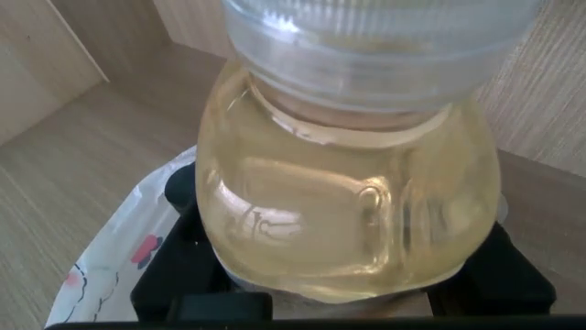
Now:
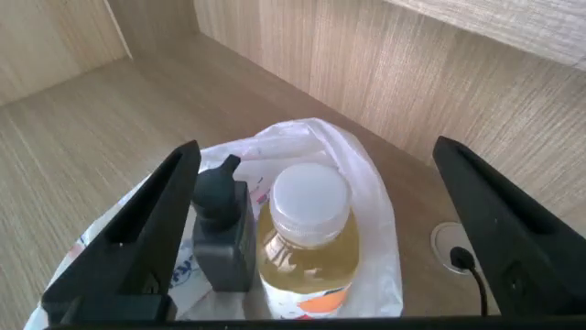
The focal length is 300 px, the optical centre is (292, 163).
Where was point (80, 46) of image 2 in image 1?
[53, 79]
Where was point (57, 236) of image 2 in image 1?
[59, 271]
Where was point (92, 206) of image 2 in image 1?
[91, 234]
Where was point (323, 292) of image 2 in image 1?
moved
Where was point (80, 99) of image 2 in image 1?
[64, 132]
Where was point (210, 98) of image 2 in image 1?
[192, 104]
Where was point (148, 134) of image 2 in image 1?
[136, 151]
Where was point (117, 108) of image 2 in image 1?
[102, 133]
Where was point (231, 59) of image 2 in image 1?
[206, 61]
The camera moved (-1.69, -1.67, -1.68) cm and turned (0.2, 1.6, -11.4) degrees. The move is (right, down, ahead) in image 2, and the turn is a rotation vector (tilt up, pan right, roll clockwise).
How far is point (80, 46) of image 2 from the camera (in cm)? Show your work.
Match in image 1: (53, 79)
Lens distortion: small
Without the rotation = (53, 79) rotated by (-0.2, -1.6, 11.4) degrees = (61, 31)
Parallax in x = 61 - 80 = -19 px
Pixels from centre = 61 - 292 = -231 px
Depth = (focal length * move right - pixels from centre * move ahead) / parallax = (300 * (-1.69) - (-231) * (-1.68)) / (-19) = (-507 - 388.08) / (-19) = -895.08 / (-19) = 47.1 cm
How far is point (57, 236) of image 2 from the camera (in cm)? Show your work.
Match in image 1: (59, 271)
Lens distortion: small
Without the rotation = (59, 271) rotated by (-0.2, -1.6, 11.4) degrees = (28, 224)
Parallax in x = 28 - 57 = -29 px
Pixels from centre = 28 - 292 = -264 px
Depth = (focal length * move right - pixels from centre * move ahead) / parallax = (300 * (-1.69) - (-264) * (-1.68)) / (-29) = (-507 - 443.52) / (-29) = -950.52 / (-29) = 32.8 cm
